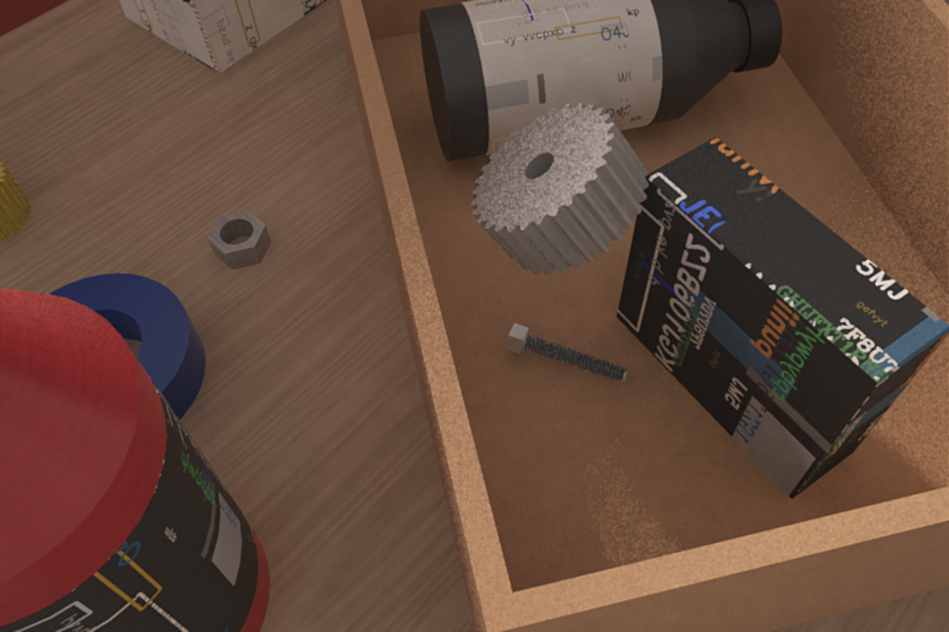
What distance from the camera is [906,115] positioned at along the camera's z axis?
30.3 centimetres

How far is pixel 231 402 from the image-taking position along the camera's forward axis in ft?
0.941

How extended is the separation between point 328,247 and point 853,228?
0.203 meters

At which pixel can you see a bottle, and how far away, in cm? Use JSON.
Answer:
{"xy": [582, 60], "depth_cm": 30.6}

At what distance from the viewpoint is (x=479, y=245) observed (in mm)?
320

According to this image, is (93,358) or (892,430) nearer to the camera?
(93,358)

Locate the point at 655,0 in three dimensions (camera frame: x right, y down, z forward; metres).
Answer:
(0.068, -0.118, 0.310)

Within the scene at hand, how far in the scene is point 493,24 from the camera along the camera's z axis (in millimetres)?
304

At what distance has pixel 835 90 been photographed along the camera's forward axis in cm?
34.3

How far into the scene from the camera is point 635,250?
26.4 centimetres

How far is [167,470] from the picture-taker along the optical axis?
172 millimetres

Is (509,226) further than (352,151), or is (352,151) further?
(352,151)

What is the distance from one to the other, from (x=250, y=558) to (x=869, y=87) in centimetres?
28.0

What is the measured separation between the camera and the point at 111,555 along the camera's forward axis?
159 millimetres

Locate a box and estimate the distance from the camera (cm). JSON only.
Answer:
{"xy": [768, 315], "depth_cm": 22.2}

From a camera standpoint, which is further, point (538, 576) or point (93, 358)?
point (538, 576)

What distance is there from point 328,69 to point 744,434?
0.249 meters

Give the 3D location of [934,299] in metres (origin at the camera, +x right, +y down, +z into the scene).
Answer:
(0.166, -0.006, 0.300)

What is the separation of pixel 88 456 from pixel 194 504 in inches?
1.69
